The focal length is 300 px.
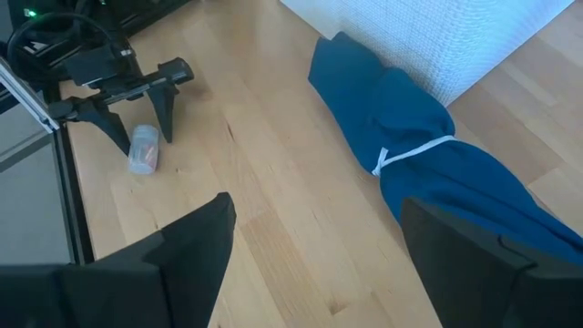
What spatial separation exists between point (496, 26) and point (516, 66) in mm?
156

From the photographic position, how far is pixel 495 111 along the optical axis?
13.05 inches

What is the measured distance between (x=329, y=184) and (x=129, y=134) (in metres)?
0.308

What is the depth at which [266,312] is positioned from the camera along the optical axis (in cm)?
30.8

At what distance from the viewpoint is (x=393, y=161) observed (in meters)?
0.276

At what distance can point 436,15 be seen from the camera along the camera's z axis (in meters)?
0.219

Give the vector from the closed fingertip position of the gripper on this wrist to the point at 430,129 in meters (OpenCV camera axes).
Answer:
(0.110, -0.046, 0.144)

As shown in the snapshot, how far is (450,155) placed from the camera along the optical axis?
253 millimetres

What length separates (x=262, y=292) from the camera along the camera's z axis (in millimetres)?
317

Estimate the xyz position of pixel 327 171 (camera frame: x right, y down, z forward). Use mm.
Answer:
(44, 11, 352)

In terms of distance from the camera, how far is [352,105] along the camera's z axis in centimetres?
29.9

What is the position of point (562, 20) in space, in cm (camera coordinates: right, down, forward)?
(32.8, -17.0, 35.2)

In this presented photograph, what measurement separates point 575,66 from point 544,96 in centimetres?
5.2

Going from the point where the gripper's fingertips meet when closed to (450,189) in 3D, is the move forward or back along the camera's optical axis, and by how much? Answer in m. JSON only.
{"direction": "forward", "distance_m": 0.131}

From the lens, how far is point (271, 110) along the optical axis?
400 millimetres

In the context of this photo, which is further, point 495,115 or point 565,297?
point 495,115

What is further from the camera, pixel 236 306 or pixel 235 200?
pixel 235 200

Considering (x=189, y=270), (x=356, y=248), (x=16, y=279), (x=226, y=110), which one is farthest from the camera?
(x=226, y=110)

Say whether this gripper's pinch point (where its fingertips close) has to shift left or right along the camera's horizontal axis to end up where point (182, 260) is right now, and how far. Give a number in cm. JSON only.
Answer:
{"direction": "left", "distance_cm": 3.4}

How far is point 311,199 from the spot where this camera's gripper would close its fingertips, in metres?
0.236

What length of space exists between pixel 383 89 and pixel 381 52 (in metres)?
0.071

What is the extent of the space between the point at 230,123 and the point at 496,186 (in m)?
0.310

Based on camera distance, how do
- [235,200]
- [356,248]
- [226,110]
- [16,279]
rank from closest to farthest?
[16,279] → [356,248] → [235,200] → [226,110]

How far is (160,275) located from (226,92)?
39.9 centimetres

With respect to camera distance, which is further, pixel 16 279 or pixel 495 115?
pixel 495 115

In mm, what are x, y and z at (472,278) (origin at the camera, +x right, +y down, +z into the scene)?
(44, 28, 71)

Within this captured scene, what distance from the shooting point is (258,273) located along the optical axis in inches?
12.79
